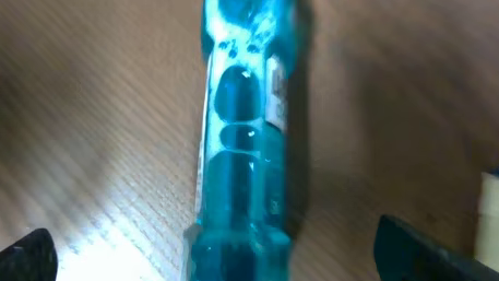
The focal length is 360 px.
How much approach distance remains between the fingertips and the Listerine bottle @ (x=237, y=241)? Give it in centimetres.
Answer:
0.6
